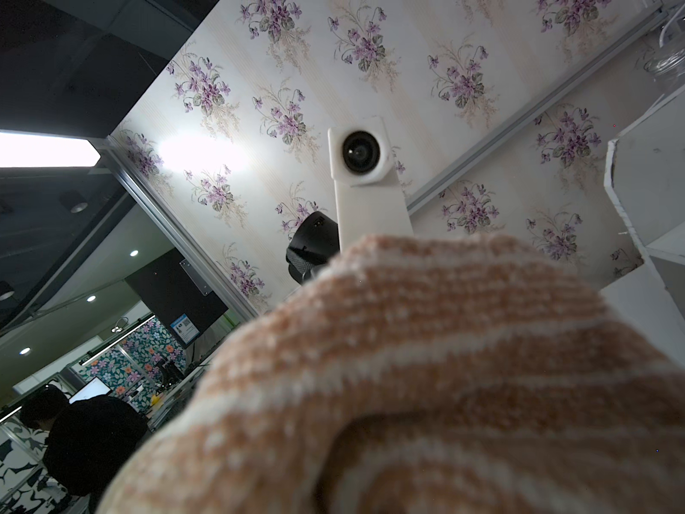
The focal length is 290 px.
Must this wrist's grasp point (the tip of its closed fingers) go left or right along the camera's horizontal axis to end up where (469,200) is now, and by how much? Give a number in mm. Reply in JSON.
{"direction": "right", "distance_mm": 282}

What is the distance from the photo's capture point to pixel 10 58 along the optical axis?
5.802ft

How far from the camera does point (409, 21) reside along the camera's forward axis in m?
0.554

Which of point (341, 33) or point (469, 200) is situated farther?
point (469, 200)

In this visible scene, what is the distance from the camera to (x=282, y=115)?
623mm

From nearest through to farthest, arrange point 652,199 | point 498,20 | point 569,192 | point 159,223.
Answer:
1. point 652,199
2. point 498,20
3. point 569,192
4. point 159,223

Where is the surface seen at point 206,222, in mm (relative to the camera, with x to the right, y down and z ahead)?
(-330, -79, 707)

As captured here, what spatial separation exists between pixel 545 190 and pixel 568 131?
0.112 meters

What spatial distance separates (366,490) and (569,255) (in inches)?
30.77

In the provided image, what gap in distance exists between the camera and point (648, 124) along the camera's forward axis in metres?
0.286

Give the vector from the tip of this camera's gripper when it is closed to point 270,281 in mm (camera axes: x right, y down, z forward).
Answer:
(-182, 8, 637)

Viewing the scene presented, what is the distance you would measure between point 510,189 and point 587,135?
0.167 metres

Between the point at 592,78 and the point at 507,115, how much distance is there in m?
0.159

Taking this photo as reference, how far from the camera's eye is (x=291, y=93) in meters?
0.610

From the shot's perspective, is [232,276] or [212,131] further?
[232,276]

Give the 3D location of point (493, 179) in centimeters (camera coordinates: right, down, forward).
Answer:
(32.8, -15.6, 61.9)

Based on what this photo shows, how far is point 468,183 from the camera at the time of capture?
62.7 cm

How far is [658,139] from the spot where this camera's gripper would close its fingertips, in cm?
40.7

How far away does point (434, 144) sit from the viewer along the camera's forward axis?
1.999 feet

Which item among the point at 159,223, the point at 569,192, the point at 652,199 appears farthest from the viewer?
the point at 159,223

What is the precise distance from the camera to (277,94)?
0.613 metres

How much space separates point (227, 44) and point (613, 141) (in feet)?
2.202

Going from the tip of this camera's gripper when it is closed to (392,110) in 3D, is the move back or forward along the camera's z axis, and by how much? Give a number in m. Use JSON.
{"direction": "forward", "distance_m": 0.506}

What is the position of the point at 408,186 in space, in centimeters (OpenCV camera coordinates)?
(14.8, -14.5, 63.9)

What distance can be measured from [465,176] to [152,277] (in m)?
0.802

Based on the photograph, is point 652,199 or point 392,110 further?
point 392,110

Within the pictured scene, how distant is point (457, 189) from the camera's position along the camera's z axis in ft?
2.074
